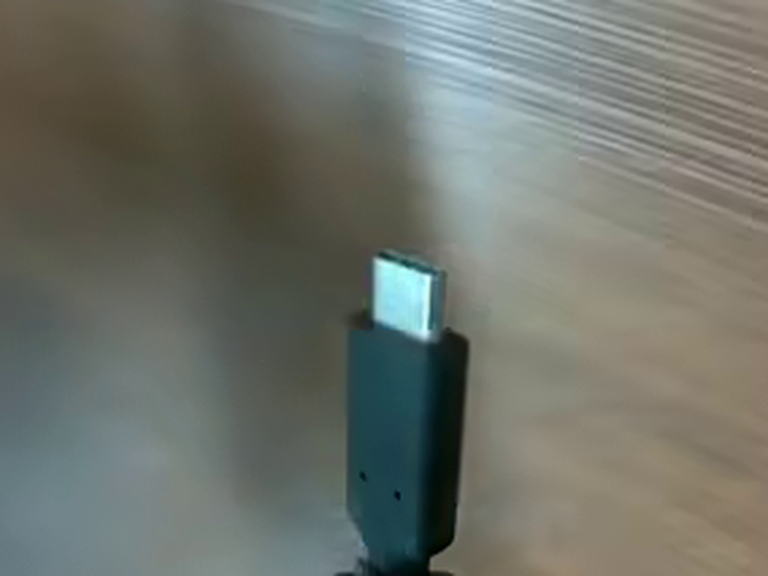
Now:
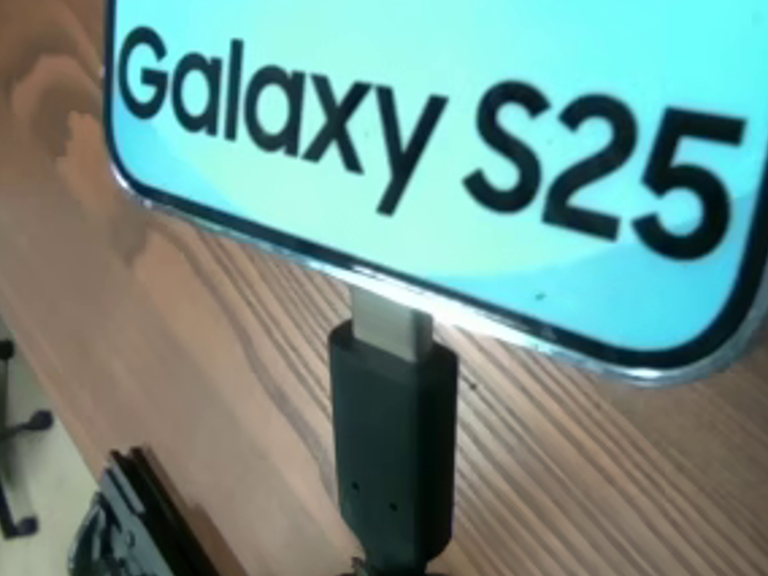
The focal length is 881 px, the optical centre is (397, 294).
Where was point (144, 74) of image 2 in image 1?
moved
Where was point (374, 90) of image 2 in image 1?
moved
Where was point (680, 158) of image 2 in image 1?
moved
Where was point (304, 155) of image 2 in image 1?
moved
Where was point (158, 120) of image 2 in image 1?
moved
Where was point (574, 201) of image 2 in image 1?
moved
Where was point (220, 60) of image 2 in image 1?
out of view
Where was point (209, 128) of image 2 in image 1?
moved
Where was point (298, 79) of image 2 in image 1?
out of view
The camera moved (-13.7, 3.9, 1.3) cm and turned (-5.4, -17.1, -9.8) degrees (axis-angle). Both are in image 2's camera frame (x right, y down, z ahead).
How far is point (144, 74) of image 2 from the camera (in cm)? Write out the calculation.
Same point in image 1: it moved, so can't triangulate
Estimated depth: about 8.3 cm
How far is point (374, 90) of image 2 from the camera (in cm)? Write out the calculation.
Same point in image 1: it moved, so can't triangulate
Estimated depth: about 6.4 cm
